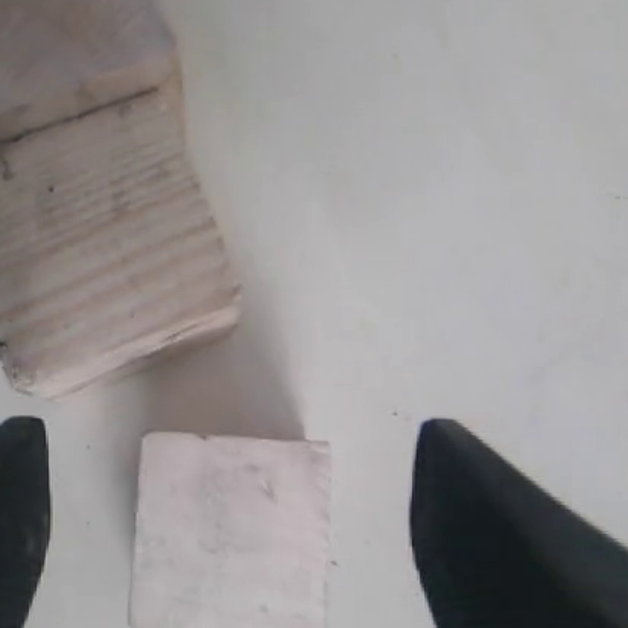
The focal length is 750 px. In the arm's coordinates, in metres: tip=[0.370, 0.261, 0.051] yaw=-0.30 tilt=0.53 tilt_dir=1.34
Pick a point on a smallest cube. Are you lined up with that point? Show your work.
Smallest cube: at (231, 552)
Spot straight below the gripper: (228, 449)
Error right in the picture ≈ 0.001 m
Error up in the picture ≈ -0.020 m
Picture right, in the arm's axes = (cos(yaw), sin(yaw)) = (cos(-0.30), sin(-0.30)) = (0.955, -0.296)
Picture up, in the arm's axes = (-sin(yaw), cos(yaw)) = (0.296, 0.955)
Move = error right * picture right + error up * picture up = 0.001 * (0.955, -0.296) + (-0.020) * (0.296, 0.955) = (-0.005, -0.019) m
Target = tip + move = (0.370, 0.261) + (-0.005, -0.019) = (0.365, 0.242) m
Distance to move = sqrt((-0.005)^2 + (-0.019)^2) = 0.01965 m
Lined up (within 0.02 m)? 0.01965 < 0.02, so yes
